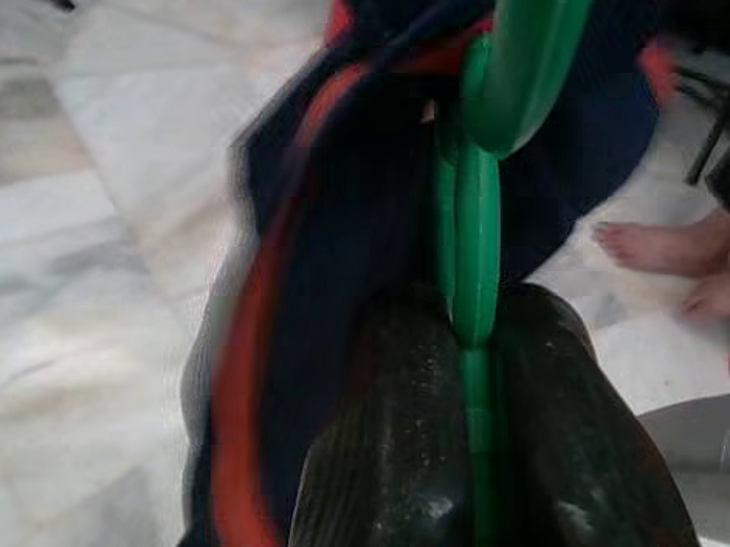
Input: The point at (447, 33) to the point at (130, 530), how far, in inches?
Output: The real-world distance between the point at (447, 33) and the point at (130, 530) is approximately 32.3 in.
Input: What depth would a depth sensor at the camera report for the spot @ (471, 209), in inches?
Output: From the viewpoint of this photo, the spot @ (471, 209) is 2.8 in away.
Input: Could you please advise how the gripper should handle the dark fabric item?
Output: Please grip the fabric gently and move it slowly so that it doesn't snag or slip.
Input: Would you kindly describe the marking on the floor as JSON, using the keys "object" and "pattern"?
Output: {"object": "floor", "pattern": "marble-like veining"}
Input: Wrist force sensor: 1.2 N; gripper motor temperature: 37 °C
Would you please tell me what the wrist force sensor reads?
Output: The wrist force sensor reads 1.2 N.
Input: Is the point at (439, 332) in front of the point at (19, 459), as seen from the camera?
Output: Yes.
Input: How long would a straight line from the point at (439, 332) to the spot @ (471, 209) be, in inches?
Output: The straight-line distance between the point at (439, 332) and the spot @ (471, 209) is 0.6 in.
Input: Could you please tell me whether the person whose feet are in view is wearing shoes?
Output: No, the feet in view are bare.
